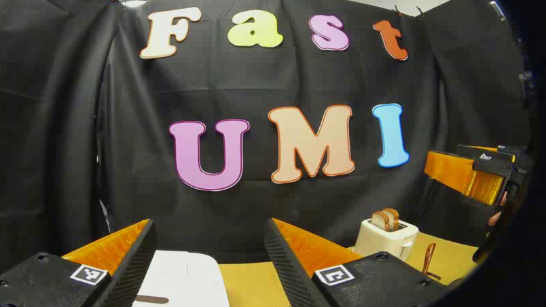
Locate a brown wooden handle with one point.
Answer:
(428, 259)

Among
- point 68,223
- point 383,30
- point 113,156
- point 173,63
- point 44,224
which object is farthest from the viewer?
point 383,30

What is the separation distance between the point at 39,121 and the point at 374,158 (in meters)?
1.18

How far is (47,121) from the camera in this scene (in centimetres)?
37.1

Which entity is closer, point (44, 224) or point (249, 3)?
point (44, 224)

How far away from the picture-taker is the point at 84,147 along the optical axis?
0.54 metres

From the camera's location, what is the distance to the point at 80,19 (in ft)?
1.37

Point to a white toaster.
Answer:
(385, 235)

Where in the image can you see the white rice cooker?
[179,302]

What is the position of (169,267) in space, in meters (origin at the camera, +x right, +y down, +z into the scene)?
(-0.200, 0.300, 0.381)

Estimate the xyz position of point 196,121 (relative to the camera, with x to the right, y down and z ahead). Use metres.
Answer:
(-0.273, -0.130, 0.737)

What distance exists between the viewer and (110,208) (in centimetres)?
65.2

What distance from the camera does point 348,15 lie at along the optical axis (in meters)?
0.82

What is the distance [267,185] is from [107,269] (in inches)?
27.37

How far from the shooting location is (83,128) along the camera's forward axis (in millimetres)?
538

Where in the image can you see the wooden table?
(257, 293)

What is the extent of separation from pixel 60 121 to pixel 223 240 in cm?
74.9

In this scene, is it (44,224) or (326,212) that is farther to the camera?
(326,212)

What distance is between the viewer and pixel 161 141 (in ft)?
2.33

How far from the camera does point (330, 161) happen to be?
0.79 m

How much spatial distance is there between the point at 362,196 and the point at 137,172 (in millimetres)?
875
